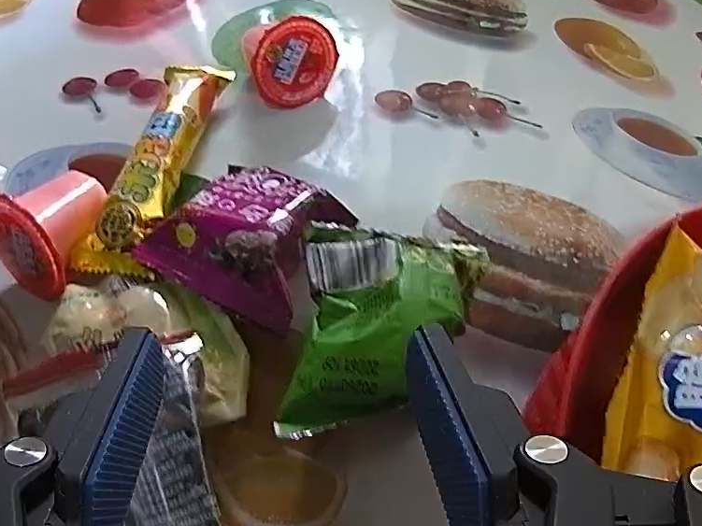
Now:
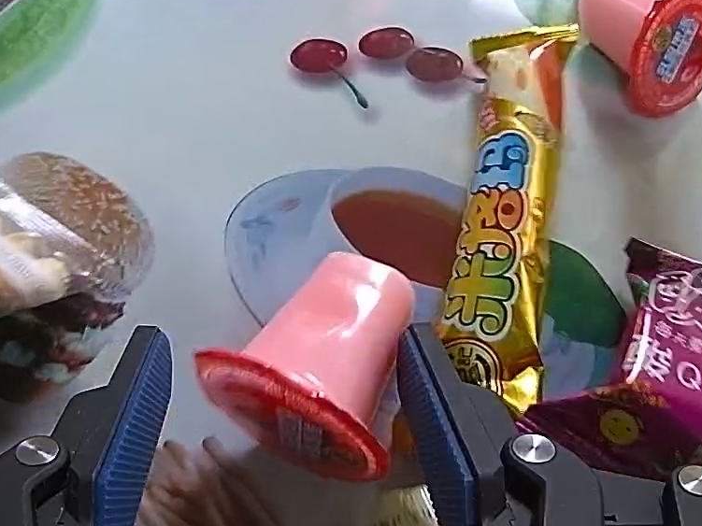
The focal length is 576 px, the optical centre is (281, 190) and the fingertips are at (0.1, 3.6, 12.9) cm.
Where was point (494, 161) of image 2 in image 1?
[159, 123]
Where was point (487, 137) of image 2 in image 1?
[153, 114]
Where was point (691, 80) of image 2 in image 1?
[310, 82]
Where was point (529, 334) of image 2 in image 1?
[156, 202]
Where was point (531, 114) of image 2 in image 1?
[188, 106]
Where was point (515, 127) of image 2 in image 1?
[176, 110]
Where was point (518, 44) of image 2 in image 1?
[196, 71]
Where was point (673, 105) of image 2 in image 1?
[298, 99]
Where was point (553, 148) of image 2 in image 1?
[198, 125]
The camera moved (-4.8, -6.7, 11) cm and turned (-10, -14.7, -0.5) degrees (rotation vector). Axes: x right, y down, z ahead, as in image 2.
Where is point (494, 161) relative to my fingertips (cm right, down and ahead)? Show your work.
Match in image 1: (159, 123)
Lens distortion: too large to triangulate
Depth by eye ≈ 13.9 cm
Right of the camera ≈ 5.4 cm
Down from the camera ≈ -0.7 cm
Offset = (right, down, depth) − fingertips = (5.4, -0.7, 13.9) − (0.1, 3.6, 12.9) = (5.3, -4.3, 1.0) cm
If I closed now, would that point be between the fingertips? no
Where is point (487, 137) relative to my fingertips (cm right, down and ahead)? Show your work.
Match in image 1: (153, 114)
Lens distortion: too large to triangulate
Depth by eye ≈ 14.6 cm
Right of the camera ≈ 5.5 cm
Down from the camera ≈ -1.4 cm
Offset = (right, down, depth) − fingertips = (5.5, -1.4, 14.6) − (0.1, 3.6, 12.9) = (5.4, -5.0, 1.7) cm
If I closed now, would that point be between the fingertips? no
